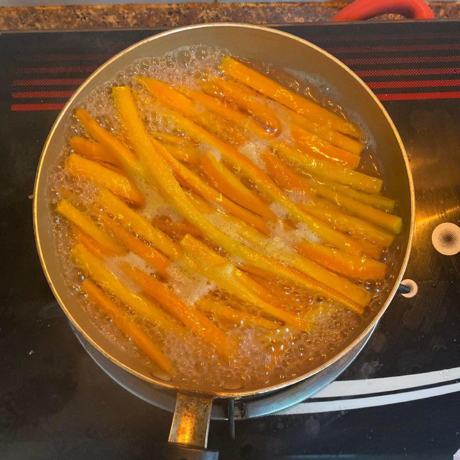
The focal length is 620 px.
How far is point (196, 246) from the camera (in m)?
0.34
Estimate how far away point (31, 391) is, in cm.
36.6
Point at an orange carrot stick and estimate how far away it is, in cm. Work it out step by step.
Location: (265, 184)
Endpoints: (165, 103), (358, 253)
Span in pixels = √((358 − 165)² + (253 − 103)²) = 244 px
Physical span ≈ 14.0 cm
Distance = focal length × physical span ÷ span in pixels = 620 × 14.0 ÷ 244 = 35.6 cm
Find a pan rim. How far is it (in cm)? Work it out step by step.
Location: (280, 384)
Endpoints: (133, 45), (309, 376)
Span in pixels = √((309 − 133)² + (376 − 45)²) = 375 px
Physical span ≈ 19.6 cm
Distance = focal length × physical span ÷ span in pixels = 620 × 19.6 ÷ 375 = 32.4 cm
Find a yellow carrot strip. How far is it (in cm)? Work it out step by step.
Location: (182, 199)
Endpoints: (113, 95), (358, 306)
Span in pixels = √((358 − 113)² + (306 − 95)²) = 323 px
Physical span ≈ 18.1 cm
Distance = focal length × physical span ÷ span in pixels = 620 × 18.1 ÷ 323 = 34.7 cm
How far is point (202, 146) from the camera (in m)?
0.36
